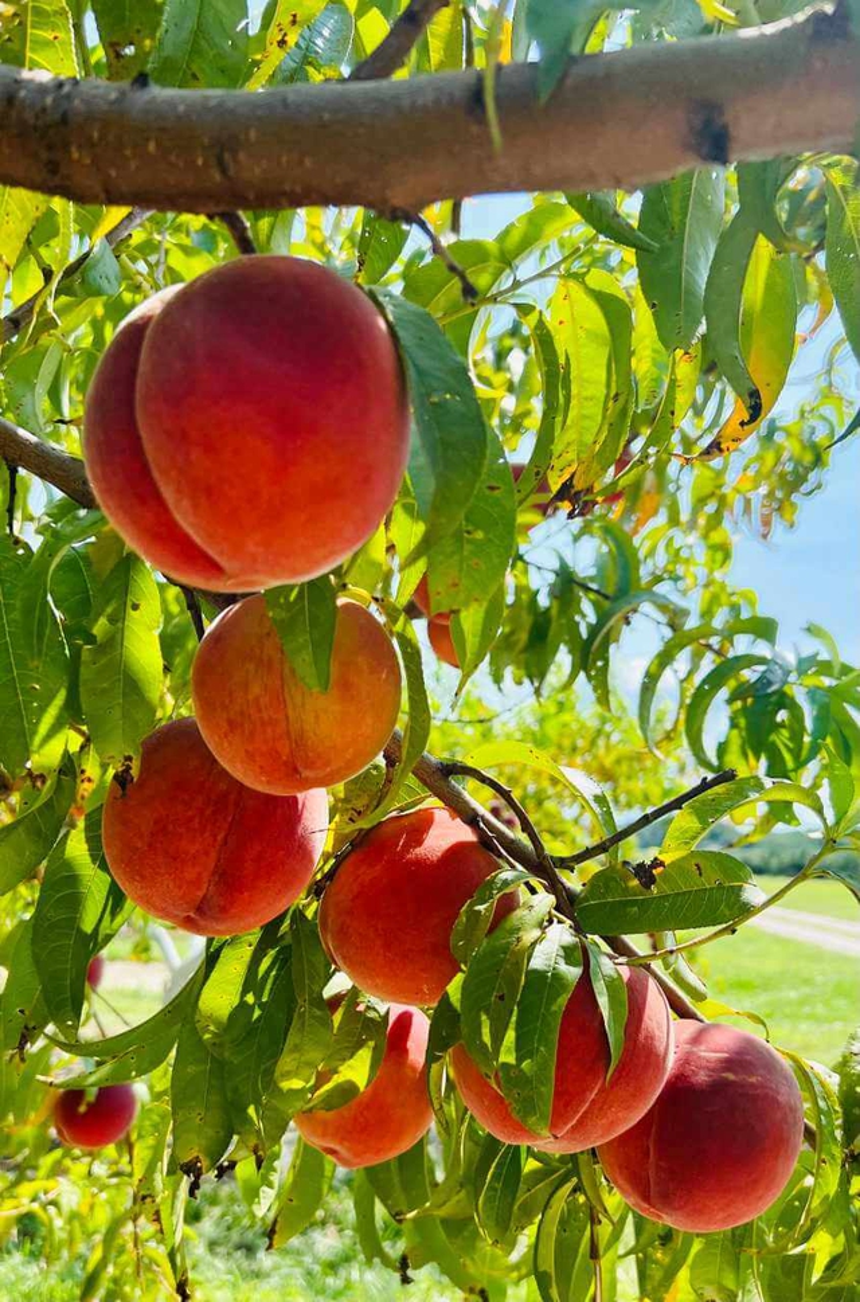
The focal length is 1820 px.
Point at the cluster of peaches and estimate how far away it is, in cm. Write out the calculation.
Location: (246, 781)
Edges: (132, 317), (669, 1224)
Span in pixels = √((669 - 132)² + (1224 - 317)²) = 1054 px
Actual span ≈ 32.1 cm
Distance from the camera = focal length × actual span / span in pixels = 1820 × 32.1 / 1054 = 55.4 cm
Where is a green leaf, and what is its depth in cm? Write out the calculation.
Location: (438, 419)
Edges: (414, 304), (452, 532)
Span in pixels = √((452 - 414)² + (532 - 304)²) = 231 px
Actual span ≈ 5.7 cm
Distance from the camera = focal length × actual span / span in pixels = 1820 × 5.7 / 231 = 44.9 cm
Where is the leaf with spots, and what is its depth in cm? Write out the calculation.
Location: (75, 917)
Edges: (59, 1027), (94, 809)
Span in pixels = √((94 - 59)² + (1027 - 809)²) = 221 px
Actual span ≈ 7.8 cm
Distance from the camera = focal length × actual span / span in pixels = 1820 × 7.8 / 221 = 64.2 cm
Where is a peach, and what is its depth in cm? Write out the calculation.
Location: (250, 425)
Edges: (151, 562), (350, 285)
Span in pixels = √((350 - 151)² + (562 - 285)²) = 341 px
Actual span ≈ 8.4 cm
Distance from the camera = focal length × actual span / span in pixels = 1820 × 8.4 / 341 = 44.8 cm
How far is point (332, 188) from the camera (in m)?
0.413
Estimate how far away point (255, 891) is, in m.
0.591
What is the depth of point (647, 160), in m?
0.412
